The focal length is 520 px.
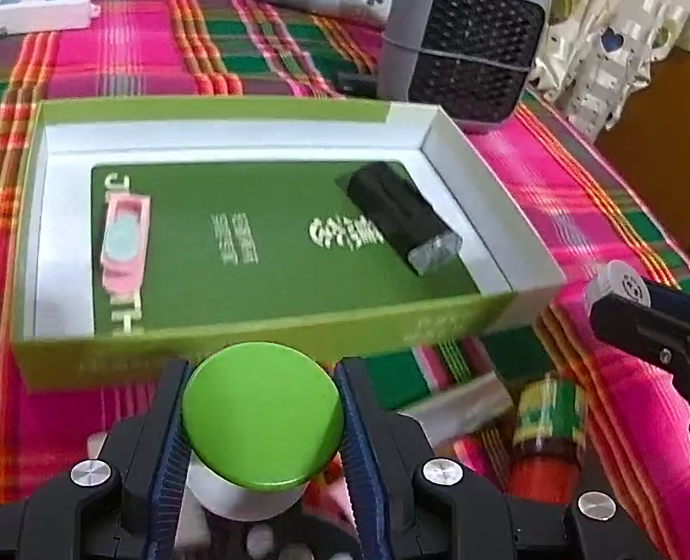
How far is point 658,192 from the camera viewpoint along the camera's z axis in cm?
97.2

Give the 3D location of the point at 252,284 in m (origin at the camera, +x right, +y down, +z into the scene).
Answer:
(-0.040, 0.002, 0.226)

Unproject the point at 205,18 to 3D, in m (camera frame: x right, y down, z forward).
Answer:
(-0.120, -0.235, 0.412)

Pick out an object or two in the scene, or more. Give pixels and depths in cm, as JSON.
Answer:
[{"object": "black flashlight", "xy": [400, 219], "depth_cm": 25.8}, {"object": "green-capped jar", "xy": [262, 430], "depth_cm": 9.9}, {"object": "pink clip", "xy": [123, 244], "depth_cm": 19.3}, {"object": "bottle", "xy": [544, 430], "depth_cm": 18.8}, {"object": "green box", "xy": [480, 320], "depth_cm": 23.2}]

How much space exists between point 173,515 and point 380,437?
0.040 meters

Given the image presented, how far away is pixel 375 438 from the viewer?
0.092 meters

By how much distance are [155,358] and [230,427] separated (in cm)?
8.3

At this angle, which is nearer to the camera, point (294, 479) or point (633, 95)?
point (294, 479)

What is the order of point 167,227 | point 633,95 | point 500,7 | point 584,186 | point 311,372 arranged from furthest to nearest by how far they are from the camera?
point 633,95 > point 584,186 > point 500,7 > point 167,227 > point 311,372

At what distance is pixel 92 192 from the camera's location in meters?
0.233

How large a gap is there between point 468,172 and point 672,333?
165 millimetres

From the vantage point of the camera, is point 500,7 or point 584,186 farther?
point 584,186

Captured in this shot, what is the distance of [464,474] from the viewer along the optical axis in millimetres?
83

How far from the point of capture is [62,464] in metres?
0.151

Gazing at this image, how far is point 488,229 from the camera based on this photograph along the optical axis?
289mm

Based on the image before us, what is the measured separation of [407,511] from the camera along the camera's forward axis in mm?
77

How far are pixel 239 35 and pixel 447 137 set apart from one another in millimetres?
214

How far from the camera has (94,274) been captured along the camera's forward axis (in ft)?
0.667
